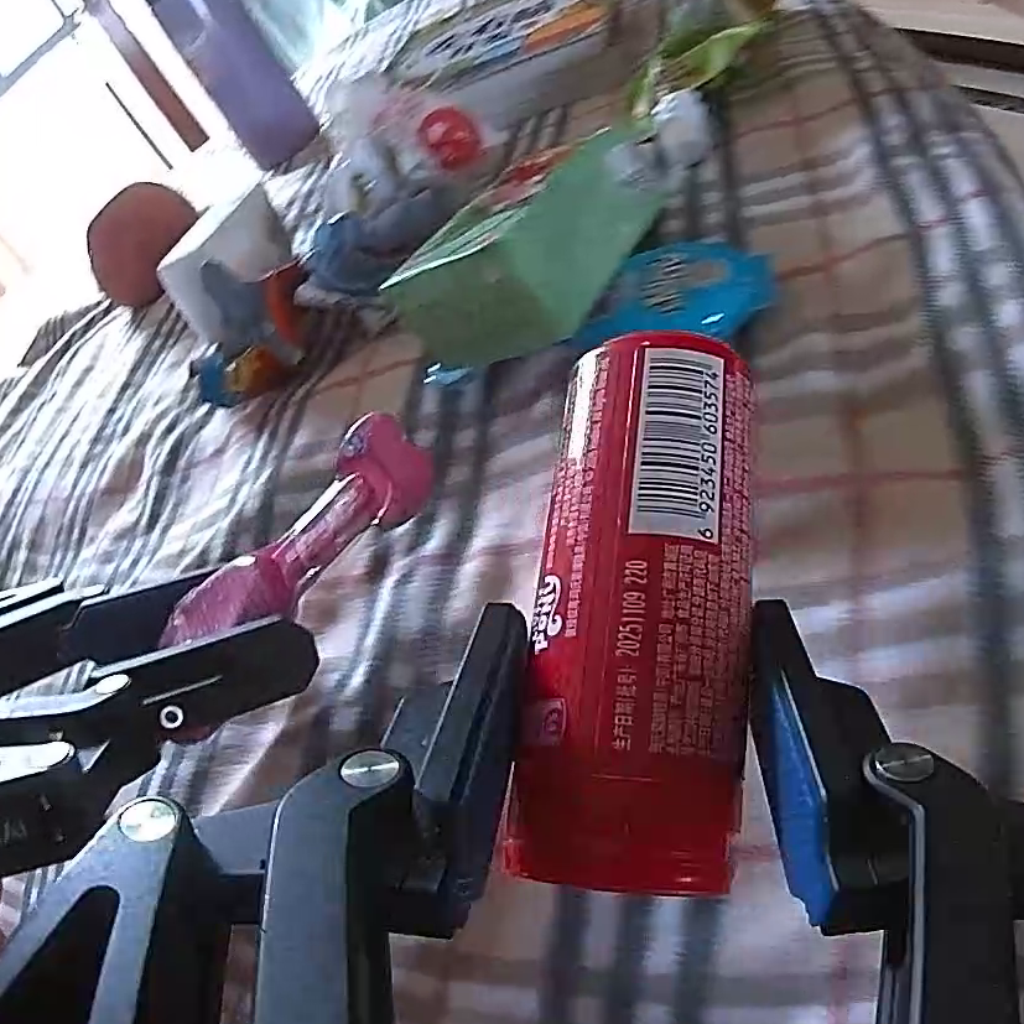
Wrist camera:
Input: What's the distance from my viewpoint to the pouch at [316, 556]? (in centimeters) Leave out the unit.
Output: 15.5
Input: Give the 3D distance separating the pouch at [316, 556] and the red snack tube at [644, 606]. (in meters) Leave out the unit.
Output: 0.091
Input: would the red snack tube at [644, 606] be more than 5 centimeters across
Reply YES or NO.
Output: NO
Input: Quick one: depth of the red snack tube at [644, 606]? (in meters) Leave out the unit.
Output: 0.097
